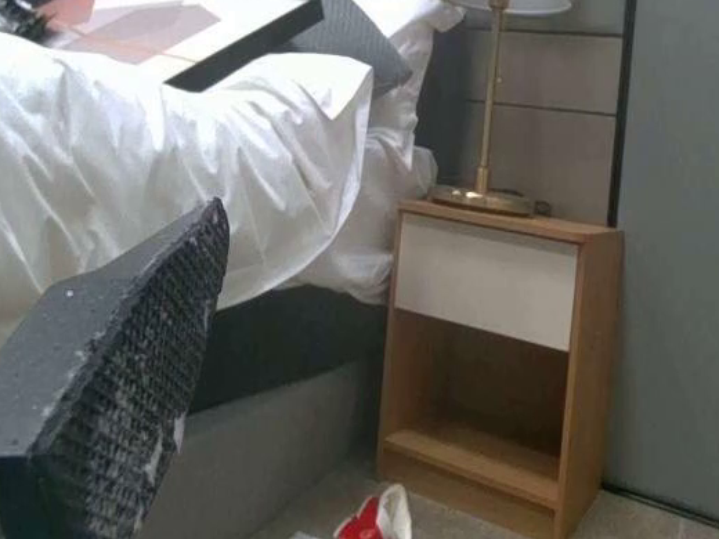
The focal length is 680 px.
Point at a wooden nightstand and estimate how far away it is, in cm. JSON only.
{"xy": [502, 300], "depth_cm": 124.9}
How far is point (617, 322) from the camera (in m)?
1.46
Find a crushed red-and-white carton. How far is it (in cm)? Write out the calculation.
Pixel: (382, 525)
Edges: (348, 520), (410, 516)
Size in the image = √((410 − 348)² + (520 − 516)²) = 62 px
Real size ≈ 11.0 cm
Distance from the camera = focal length × real size / size in the image = 680 × 11.0 / 62 = 120.6 cm
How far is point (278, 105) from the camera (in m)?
1.03
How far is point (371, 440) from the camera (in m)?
1.48
